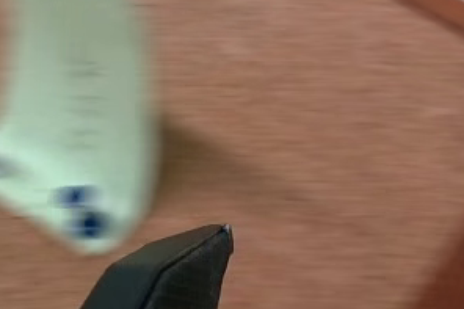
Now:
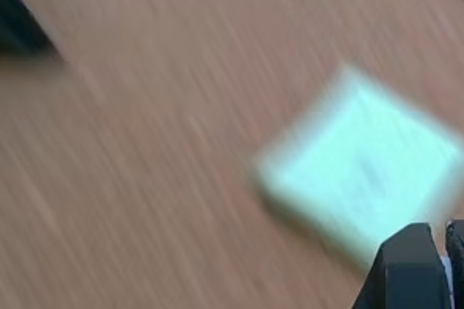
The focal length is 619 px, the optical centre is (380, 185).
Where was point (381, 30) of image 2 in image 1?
out of view
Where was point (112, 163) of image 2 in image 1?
out of view
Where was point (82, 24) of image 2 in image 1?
out of view
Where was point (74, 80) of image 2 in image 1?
out of view
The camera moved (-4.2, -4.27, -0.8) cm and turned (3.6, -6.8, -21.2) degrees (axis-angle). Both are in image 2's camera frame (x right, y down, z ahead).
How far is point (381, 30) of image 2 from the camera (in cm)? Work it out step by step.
Same point in image 1: out of view, so can't triangulate
Depth by eye ≈ 24.6 cm
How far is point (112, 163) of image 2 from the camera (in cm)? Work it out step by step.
Same point in image 1: out of view, so can't triangulate
Depth by eye ≈ 17.7 cm
